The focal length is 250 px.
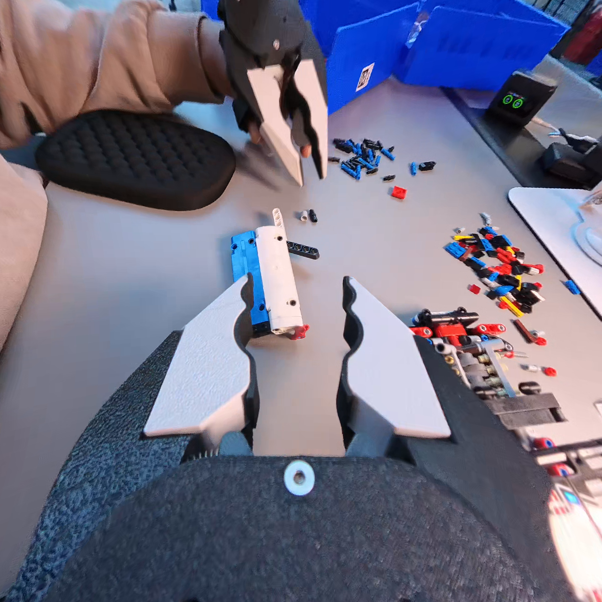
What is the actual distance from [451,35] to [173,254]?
0.587m

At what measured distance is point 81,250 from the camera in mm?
219

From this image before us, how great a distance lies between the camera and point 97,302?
197 millimetres

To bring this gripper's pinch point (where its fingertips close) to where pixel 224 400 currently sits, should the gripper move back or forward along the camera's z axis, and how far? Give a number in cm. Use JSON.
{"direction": "back", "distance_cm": 8.5}

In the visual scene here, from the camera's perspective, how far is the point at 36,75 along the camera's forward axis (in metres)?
0.254

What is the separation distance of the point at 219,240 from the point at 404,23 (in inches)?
18.70

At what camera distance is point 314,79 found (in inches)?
9.54

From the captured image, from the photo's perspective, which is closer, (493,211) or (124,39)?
(124,39)

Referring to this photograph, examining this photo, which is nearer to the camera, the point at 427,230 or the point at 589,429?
the point at 589,429

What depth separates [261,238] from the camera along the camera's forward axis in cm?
22.1

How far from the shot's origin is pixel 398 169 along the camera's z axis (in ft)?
1.124

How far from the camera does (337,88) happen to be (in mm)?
354

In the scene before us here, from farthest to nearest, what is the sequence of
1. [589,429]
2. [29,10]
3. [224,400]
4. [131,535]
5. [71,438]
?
[29,10]
[589,429]
[71,438]
[224,400]
[131,535]

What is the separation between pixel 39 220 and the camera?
213 millimetres

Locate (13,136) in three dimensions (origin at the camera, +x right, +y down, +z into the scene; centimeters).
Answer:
(-31.0, -17.7, 27.2)

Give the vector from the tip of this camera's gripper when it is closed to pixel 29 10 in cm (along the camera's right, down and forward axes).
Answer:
(-25.8, -26.2, 8.8)

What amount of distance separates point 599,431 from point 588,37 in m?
5.381

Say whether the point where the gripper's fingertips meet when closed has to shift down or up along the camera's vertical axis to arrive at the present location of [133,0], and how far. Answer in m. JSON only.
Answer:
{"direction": "up", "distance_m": 0.276}

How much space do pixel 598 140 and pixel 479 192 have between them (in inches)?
8.48

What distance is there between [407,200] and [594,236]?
22.5cm

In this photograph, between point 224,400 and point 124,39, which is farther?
point 124,39

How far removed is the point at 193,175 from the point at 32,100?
7.55 inches

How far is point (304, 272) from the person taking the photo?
238 millimetres

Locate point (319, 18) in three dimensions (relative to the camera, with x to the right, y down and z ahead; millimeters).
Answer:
(36, -553, 495)

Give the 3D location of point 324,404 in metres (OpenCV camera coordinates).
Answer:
(0.017, 0.074, 0.181)

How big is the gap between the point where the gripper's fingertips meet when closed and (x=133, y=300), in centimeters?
14.4

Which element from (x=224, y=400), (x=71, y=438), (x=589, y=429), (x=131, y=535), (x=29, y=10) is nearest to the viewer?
(x=131, y=535)
